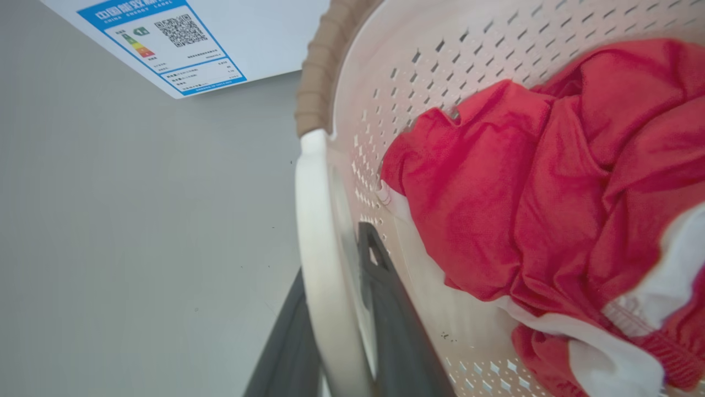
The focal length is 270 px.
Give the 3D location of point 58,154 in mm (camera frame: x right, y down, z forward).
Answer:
(-420, -52, 363)

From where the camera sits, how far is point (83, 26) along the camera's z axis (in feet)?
0.570

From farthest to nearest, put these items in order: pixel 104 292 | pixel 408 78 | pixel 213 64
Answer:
1. pixel 104 292
2. pixel 213 64
3. pixel 408 78

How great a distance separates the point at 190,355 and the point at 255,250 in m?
0.143

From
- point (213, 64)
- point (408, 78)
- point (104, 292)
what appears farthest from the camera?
point (104, 292)

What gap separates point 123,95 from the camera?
36.1 cm

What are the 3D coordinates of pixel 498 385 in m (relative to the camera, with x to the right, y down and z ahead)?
(0.105, 0.139, 0.185)

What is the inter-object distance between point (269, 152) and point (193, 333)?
233mm

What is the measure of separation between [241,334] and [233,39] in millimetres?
307

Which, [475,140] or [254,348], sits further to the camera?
[254,348]

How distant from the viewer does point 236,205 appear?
0.326 metres

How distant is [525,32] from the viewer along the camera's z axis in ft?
0.535

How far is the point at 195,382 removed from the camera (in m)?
0.297

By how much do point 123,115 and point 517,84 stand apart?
1.529ft

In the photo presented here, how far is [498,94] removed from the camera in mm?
199

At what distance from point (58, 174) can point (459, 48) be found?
52.5 centimetres

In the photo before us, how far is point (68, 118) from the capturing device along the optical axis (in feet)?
1.205

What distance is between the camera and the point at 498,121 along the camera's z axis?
20.2cm

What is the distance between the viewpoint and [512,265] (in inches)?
7.49

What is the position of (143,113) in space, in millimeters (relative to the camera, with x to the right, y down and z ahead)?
(-281, -104, 355)

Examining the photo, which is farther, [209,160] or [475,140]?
[209,160]

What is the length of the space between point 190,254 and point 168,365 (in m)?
0.131

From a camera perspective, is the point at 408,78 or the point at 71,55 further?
the point at 71,55
